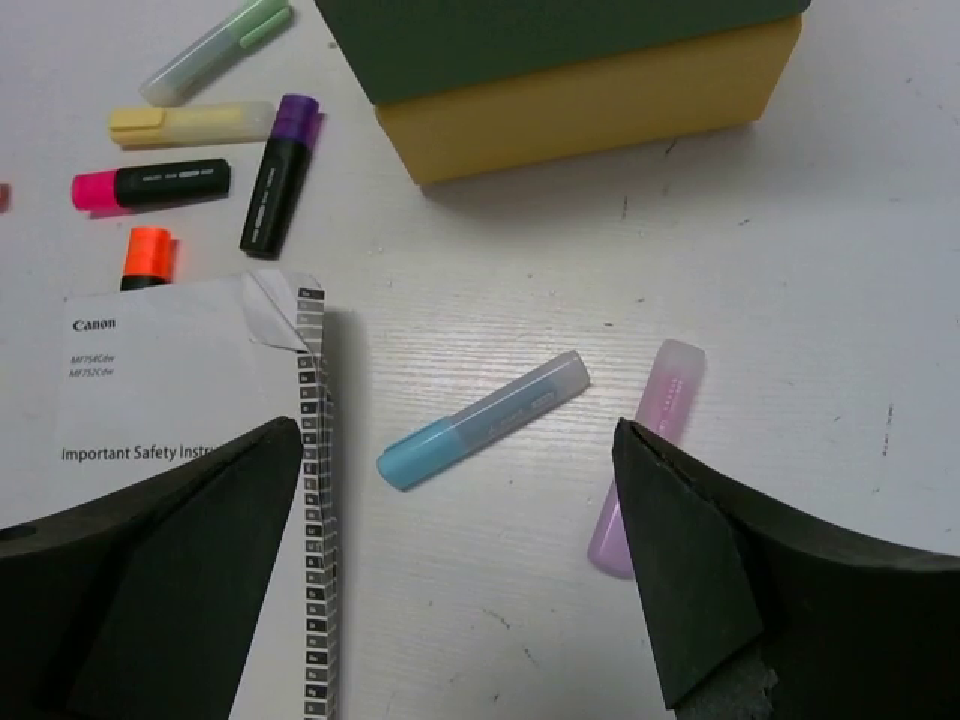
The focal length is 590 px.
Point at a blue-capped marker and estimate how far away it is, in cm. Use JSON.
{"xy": [428, 450], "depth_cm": 29.8}
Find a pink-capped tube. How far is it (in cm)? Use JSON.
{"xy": [678, 368], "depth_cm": 29.0}
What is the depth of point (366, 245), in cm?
35.2
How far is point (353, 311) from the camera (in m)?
0.344
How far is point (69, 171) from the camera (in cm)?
40.7
